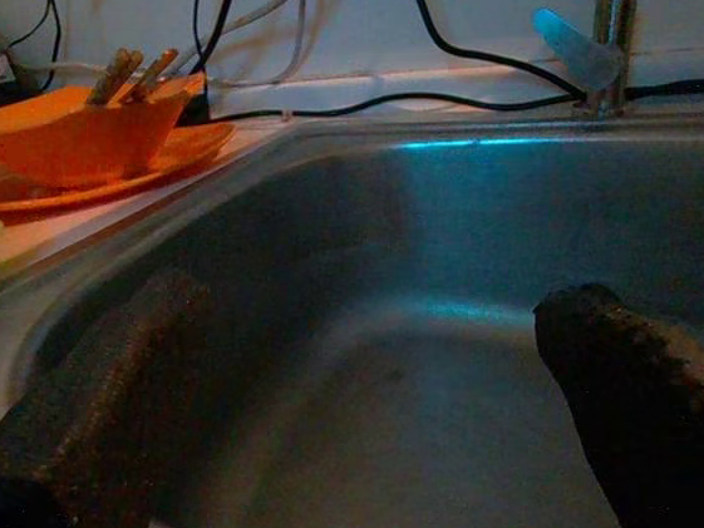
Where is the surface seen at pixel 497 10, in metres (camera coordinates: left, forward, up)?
(-0.120, 0.409, 0.209)

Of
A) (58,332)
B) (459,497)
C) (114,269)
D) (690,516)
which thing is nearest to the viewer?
(690,516)

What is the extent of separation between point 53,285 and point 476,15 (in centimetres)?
37.8

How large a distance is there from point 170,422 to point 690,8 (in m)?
0.454

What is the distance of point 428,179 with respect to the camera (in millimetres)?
401

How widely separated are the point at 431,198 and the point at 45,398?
1.195 feet

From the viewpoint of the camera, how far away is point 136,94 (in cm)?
32.9

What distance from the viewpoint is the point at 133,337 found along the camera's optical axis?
7.2 centimetres

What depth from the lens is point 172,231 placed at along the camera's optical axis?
292 millimetres

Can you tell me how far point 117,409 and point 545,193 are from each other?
36.0cm

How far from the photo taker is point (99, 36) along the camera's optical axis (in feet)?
1.932

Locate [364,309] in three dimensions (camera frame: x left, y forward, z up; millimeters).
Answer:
(-11, 431, -39)

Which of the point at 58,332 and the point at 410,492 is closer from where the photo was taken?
the point at 58,332

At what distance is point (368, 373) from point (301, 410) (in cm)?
6.3

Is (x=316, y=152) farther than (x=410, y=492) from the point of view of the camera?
Yes

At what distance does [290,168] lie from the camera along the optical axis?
1.268 feet

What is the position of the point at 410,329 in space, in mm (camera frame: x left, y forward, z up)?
(-50, 427, -55)

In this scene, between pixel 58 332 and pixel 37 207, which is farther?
pixel 37 207

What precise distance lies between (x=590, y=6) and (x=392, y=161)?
0.188 meters

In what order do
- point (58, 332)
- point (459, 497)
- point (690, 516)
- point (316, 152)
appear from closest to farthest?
point (690, 516) < point (58, 332) < point (459, 497) < point (316, 152)

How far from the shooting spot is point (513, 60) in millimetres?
416

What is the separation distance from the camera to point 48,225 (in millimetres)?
309

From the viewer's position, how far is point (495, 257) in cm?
40.3
